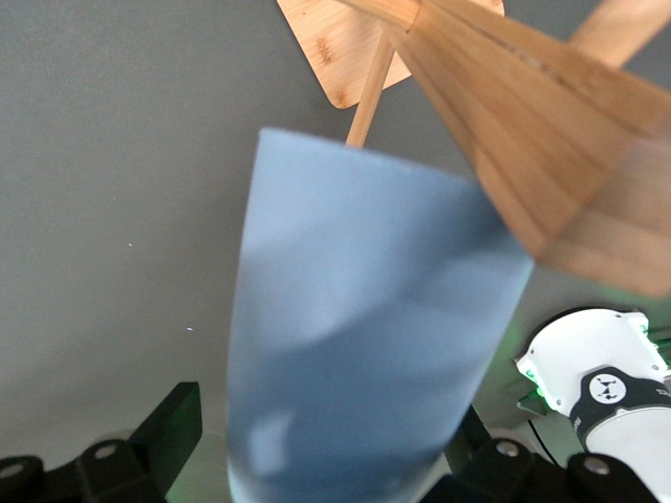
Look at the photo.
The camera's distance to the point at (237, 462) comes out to 0.13 meters.
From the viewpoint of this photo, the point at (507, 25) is 0.09 meters away.
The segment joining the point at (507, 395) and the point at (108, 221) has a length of 0.66 meters.
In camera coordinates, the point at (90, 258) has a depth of 0.48 meters.
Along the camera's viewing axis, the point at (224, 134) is 0.39 meters out.
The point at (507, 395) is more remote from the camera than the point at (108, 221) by 0.24 meters.
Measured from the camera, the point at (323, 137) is 0.40 meters away.
